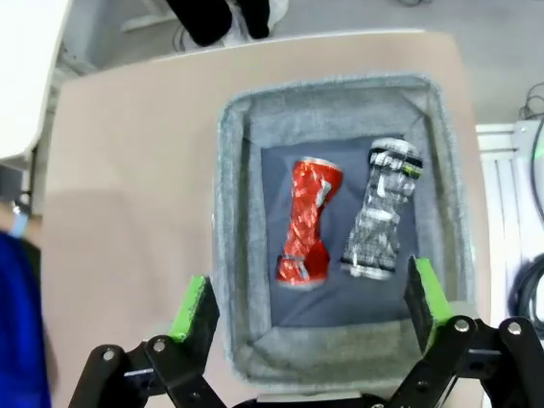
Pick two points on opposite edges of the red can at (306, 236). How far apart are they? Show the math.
Physical span ≈ 12.0 cm
Opposite edges: (299, 285), (319, 159)
Apparent span = √((319 - 299)² + (285 - 159)²) = 128 px
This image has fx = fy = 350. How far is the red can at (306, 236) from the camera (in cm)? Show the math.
Depth = focal length · physical span / apparent span = 350 · 12.0 / 128 = 32.8 cm
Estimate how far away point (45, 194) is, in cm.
47.4
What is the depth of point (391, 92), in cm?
32.1
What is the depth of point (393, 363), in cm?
28.9
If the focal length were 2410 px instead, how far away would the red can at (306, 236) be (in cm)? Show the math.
Depth = focal length · physical span / apparent span = 2410 · 12.0 / 128 = 225.9 cm
